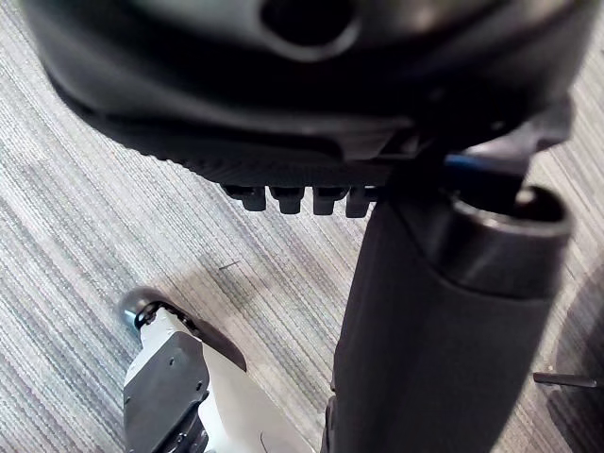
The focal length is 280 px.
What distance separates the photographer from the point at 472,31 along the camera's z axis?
3.9cm

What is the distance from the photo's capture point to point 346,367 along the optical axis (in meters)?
0.069

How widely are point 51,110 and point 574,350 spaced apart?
1151 millimetres

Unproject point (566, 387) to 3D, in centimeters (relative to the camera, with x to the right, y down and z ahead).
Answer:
(58.6, 33.9, 63.8)

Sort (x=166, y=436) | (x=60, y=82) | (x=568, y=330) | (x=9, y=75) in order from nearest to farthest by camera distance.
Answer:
(x=60, y=82) < (x=166, y=436) < (x=9, y=75) < (x=568, y=330)

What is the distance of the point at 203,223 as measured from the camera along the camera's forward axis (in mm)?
456

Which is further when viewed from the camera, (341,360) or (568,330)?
(568,330)

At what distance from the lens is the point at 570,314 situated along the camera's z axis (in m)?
0.698

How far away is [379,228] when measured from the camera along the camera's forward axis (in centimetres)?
6.2

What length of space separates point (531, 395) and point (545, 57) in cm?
78.7

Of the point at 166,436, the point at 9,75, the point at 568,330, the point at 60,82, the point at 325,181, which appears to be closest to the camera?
the point at 60,82

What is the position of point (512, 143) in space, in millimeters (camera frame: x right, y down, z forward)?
(36, -17, 50)

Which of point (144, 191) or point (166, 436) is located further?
point (144, 191)

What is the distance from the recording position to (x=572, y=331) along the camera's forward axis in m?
0.683

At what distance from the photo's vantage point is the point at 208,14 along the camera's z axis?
0.037m

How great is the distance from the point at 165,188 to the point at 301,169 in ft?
1.501

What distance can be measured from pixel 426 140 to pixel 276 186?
1.79 inches

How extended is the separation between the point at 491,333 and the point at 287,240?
451 millimetres

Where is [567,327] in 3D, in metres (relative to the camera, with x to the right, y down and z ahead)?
(0.624, 0.214, 0.683)

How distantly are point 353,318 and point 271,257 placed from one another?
410 mm

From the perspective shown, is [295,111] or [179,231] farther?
[179,231]

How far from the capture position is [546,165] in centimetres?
82.6

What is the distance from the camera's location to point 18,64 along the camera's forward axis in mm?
417
